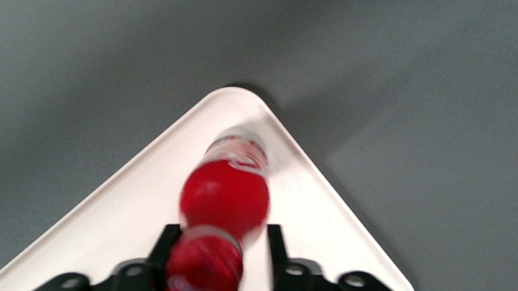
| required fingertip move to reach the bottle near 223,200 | right 0.2 centimeters, up 1.8 centimeters, forward 0.6 centimeters |
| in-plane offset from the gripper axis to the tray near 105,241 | left 12.0 centimeters, down 7.8 centimeters |
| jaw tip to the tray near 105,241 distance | 21.3 centimeters |
